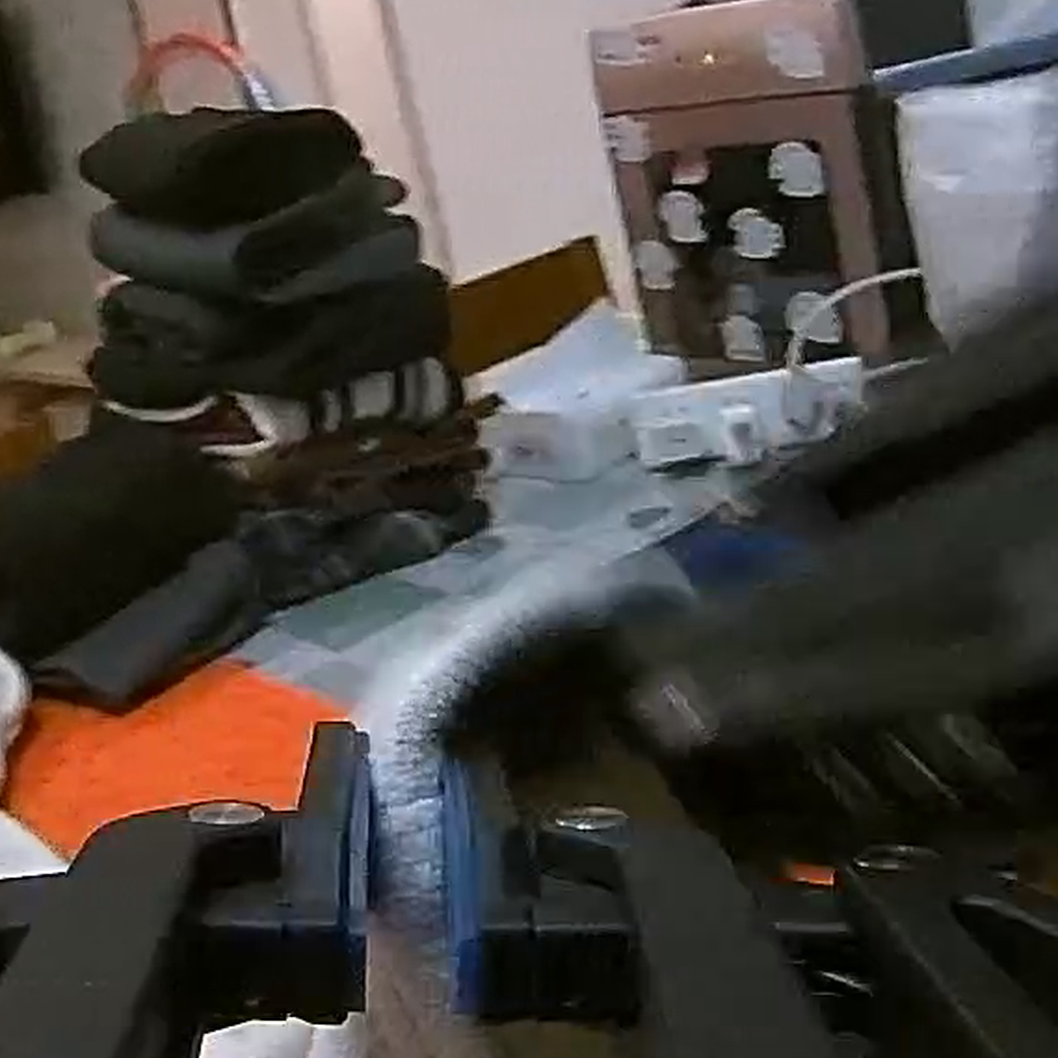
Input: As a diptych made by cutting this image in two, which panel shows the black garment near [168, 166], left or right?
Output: left
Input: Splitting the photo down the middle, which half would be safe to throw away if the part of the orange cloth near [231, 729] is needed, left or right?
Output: right
